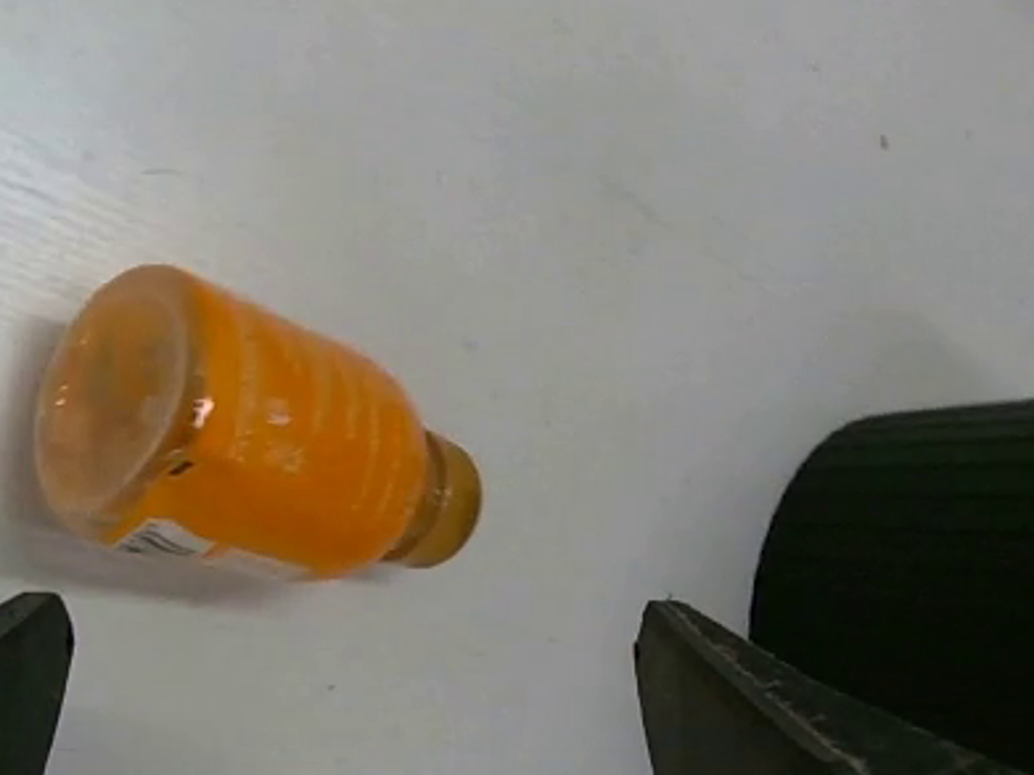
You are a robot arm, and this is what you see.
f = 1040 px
Work out how long the orange bottle is.
close to 12 cm
Could a parallel gripper set to 2.4 cm close around the orange bottle?
nope
